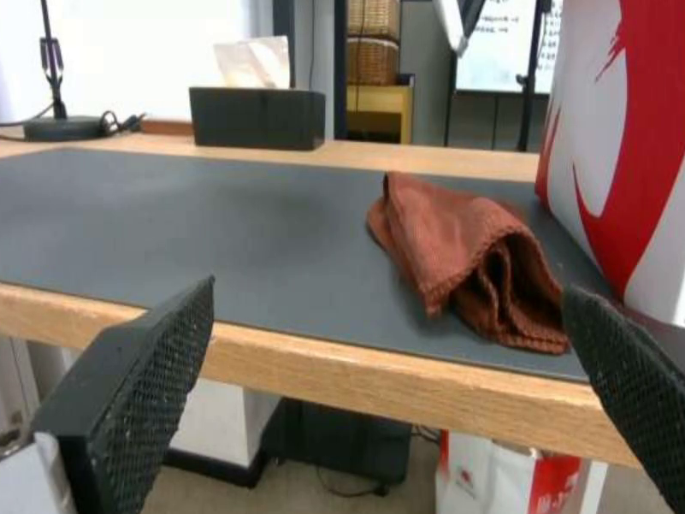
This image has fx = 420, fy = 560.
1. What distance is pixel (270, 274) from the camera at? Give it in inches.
13.1 in
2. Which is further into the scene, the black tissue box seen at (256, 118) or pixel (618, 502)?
Pixel (618, 502)
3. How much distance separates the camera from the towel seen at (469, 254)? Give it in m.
0.249 m
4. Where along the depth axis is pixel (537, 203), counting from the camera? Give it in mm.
478 mm
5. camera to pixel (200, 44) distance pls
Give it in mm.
1021 mm
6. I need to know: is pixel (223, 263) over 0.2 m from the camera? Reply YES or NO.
YES
